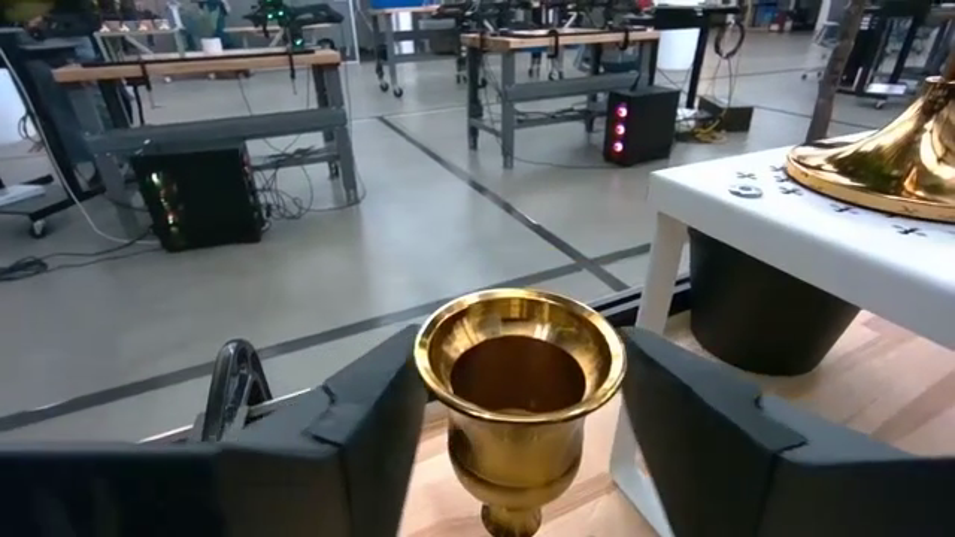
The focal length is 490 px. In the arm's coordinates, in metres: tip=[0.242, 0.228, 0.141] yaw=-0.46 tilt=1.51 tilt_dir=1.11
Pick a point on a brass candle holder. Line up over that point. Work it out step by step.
Brass candle holder: at (520, 372)
Going straight down, the gripper lands at: (525, 357)
Gap right in the image ≈ -0.002 m
Gap up in the image ≈ -0.009 m
Image right, in the arm's axes = (cos(yaw), sin(yaw)) = (cos(-0.46), sin(-0.46)) = (0.896, -0.444)
Image up, in the arm's axes = (-sin(yaw), cos(yaw)) = (0.444, 0.896)
Move = gap right × image right + gap up × image up = -0.002 × (0.896, -0.444) + (-0.009) × (0.444, 0.896) = (-0.006, -0.007) m
Target = tip + move = (0.242, 0.228) + (-0.006, -0.007) = (0.236, 0.221) m
Length of the move = √((-0.006)² + (-0.007)²) = 0.009 m
Lined up before the move (within 0.02 m)? 0.009 < 0.02, so yes
